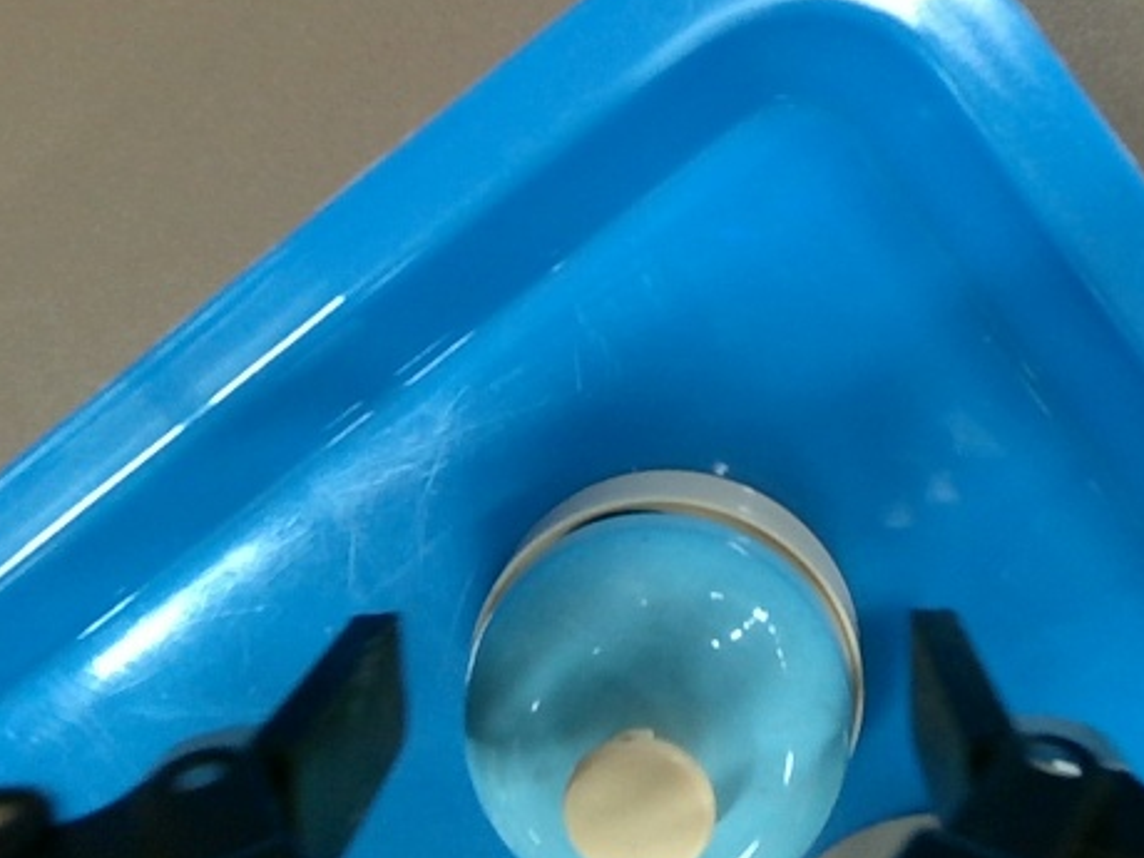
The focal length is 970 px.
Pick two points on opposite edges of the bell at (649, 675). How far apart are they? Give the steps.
Physical size ≈ 6.0 cm
Edge pixels: (468, 675), (861, 675)
Apparent size = 861 - 468 = 393 px
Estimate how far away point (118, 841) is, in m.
0.102
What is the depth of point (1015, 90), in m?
0.126
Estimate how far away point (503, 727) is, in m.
0.140
